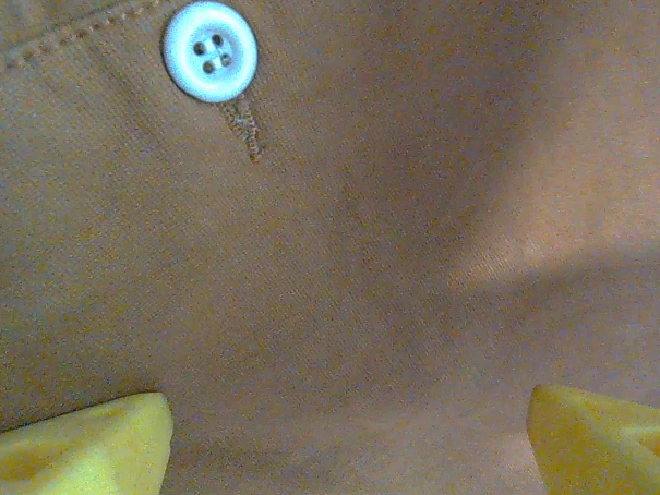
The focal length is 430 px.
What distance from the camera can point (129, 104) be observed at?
0.238 feet

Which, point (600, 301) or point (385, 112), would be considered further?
point (600, 301)

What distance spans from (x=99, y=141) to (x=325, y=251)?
0.048 meters

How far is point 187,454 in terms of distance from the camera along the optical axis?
96 mm

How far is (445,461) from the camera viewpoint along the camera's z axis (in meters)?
0.125

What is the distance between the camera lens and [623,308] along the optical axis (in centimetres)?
13.2

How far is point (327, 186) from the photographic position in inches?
3.64

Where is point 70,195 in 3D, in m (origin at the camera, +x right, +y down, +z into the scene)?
(-0.045, -0.009, 0.075)

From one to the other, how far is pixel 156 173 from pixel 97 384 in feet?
0.139

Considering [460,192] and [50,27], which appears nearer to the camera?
[50,27]

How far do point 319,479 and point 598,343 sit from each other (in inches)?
3.77

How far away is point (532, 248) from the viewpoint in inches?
4.57

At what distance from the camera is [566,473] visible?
0.254 feet

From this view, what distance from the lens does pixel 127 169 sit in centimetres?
7.7

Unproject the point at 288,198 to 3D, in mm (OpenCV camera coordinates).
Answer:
(-9, -10, 90)

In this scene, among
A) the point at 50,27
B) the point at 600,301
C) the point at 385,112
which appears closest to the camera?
the point at 50,27

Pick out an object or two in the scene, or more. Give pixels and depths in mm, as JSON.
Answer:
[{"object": "trousers", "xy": [399, 263], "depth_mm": 104}, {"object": "pale button", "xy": [211, 50], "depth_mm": 73}]
